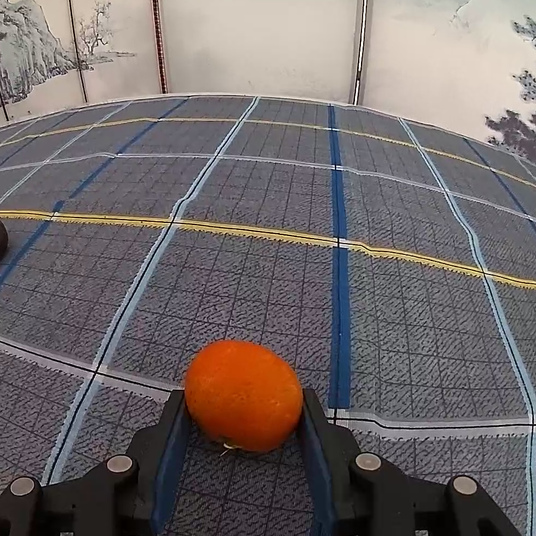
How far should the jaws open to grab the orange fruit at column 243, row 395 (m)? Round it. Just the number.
0.04
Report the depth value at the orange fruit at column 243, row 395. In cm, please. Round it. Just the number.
10
